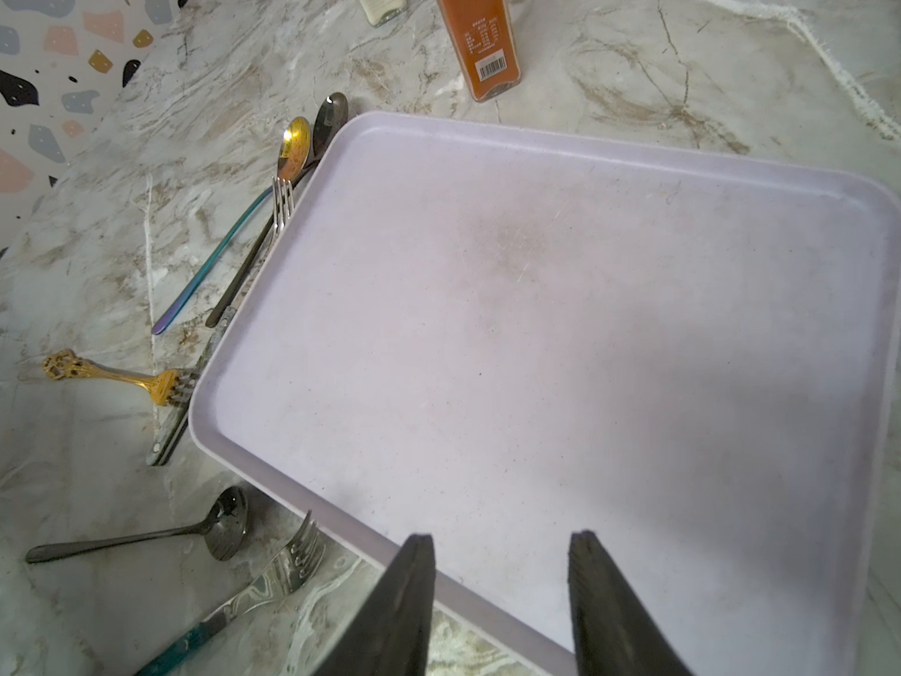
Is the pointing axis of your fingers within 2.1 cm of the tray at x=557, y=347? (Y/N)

N.

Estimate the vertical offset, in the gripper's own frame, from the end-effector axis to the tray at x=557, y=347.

Down by 2.1 cm.

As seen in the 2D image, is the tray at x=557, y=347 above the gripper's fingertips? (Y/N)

Y.

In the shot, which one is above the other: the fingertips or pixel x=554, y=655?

The fingertips.

